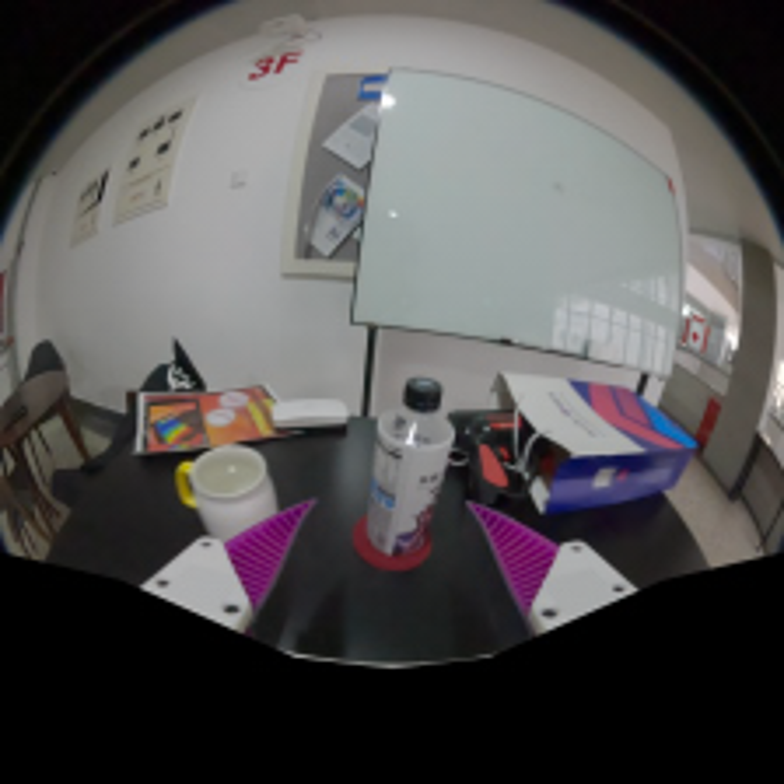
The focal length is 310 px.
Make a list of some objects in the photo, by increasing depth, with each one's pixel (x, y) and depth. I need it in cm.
1. clear plastic bottle: [414, 439], 23.6 cm
2. white mug: [232, 491], 27.6 cm
3. red round coaster: [362, 540], 31.0 cm
4. blue and white box: [610, 446], 35.4 cm
5. orange magazine: [169, 421], 43.9 cm
6. black and red tool: [488, 439], 45.4 cm
7. glass whiteboard: [495, 211], 69.0 cm

